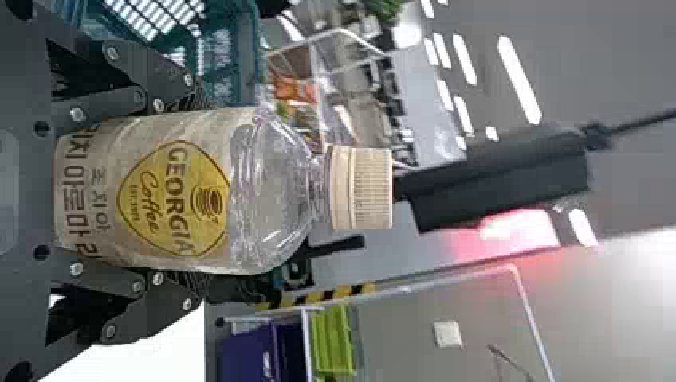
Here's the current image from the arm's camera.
From the camera's viewpoint, the farther of the spot at (646, 137) and the spot at (306, 309) is the spot at (646, 137).
From the camera, the spot at (517, 288) is more distant than the spot at (412, 120) by 0.9 ft.
The spot at (571, 301) is at a depth of 5.8 ft.
The camera is separated from the spot at (539, 341) by 5.2 ft.
The picture puts the spot at (377, 263) at a depth of 7.0 ft.
The spot at (571, 301) and the spot at (517, 288) sit about 0.8 ft from each other.
distance from the spot at (306, 309) to the spot at (412, 120) is roughly 3.7 ft
